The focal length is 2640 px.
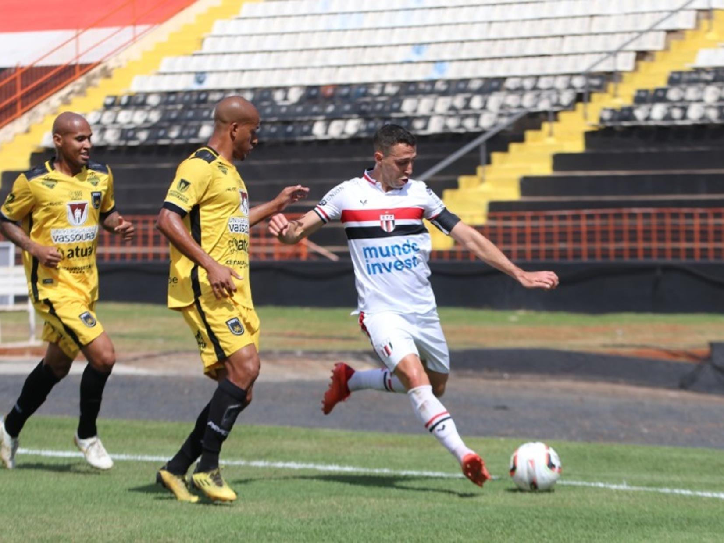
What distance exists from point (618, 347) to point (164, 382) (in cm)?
747

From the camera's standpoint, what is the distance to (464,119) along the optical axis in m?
47.8

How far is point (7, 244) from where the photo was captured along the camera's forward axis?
38.0 metres

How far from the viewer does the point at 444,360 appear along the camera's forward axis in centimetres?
1605

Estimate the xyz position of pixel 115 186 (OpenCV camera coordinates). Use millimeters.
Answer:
(-4788, -1646, 51236)

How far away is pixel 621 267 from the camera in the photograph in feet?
132

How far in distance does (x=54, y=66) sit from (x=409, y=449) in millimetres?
40970

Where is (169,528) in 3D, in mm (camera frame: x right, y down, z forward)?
(-865, 1151, 11847)

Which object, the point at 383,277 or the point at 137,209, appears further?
the point at 137,209

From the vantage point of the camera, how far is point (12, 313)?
44.6 metres

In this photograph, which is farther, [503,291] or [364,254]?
[503,291]

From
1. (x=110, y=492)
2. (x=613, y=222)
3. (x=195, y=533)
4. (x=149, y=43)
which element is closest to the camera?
(x=195, y=533)

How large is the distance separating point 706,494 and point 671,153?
28.3m

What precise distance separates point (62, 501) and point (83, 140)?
10.4 ft

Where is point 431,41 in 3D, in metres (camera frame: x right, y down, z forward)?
(1.43, -4.75, 54.50)

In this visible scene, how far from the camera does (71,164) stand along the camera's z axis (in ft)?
52.8

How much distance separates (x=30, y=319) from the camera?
33296 mm

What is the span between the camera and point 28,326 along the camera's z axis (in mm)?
39737

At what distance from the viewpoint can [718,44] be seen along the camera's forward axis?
48696 millimetres

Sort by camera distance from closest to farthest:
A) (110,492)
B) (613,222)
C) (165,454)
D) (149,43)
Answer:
1. (110,492)
2. (165,454)
3. (613,222)
4. (149,43)

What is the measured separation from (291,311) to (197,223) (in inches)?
1151

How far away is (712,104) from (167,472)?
31069mm

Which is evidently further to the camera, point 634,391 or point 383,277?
point 634,391
